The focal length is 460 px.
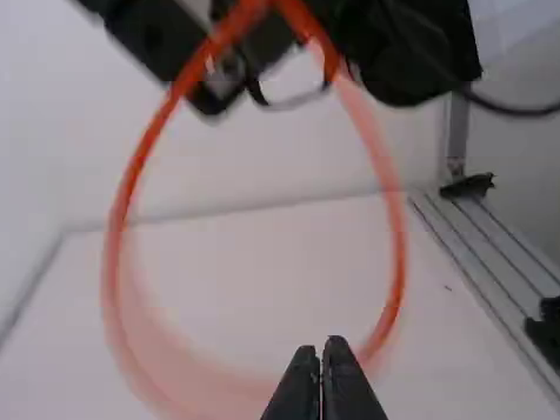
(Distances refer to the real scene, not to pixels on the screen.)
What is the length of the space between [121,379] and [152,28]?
54.5 cm

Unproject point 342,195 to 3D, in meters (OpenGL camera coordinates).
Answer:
(0.134, 0.030, -0.968)

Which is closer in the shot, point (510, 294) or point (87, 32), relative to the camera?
point (510, 294)

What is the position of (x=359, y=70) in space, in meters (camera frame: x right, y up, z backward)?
(0.039, 0.068, -0.220)

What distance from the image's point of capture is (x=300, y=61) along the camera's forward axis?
2.715 ft

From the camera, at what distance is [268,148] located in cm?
90.6

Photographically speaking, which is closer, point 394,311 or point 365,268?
point 394,311

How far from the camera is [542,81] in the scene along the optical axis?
890 millimetres

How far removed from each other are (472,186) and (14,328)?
2.631ft

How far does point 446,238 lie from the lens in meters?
0.756

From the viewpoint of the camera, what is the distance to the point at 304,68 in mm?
834

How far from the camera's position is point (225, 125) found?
87.7 cm

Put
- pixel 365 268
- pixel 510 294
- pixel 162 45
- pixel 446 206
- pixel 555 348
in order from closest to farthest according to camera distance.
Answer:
pixel 162 45 → pixel 555 348 → pixel 510 294 → pixel 365 268 → pixel 446 206

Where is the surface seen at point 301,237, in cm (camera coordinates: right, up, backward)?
(4.1, -4.9, -84.7)

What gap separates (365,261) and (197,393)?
0.337 meters

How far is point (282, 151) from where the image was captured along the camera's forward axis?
0.910 metres

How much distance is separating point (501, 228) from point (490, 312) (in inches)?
7.57

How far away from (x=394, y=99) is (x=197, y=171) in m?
0.722

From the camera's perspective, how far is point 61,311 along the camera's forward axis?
73.4 centimetres

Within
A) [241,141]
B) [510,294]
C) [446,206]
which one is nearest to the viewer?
[510,294]

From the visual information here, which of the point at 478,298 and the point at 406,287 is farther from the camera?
the point at 406,287

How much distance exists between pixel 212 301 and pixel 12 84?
0.511 meters

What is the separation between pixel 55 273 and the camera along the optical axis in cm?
82.9
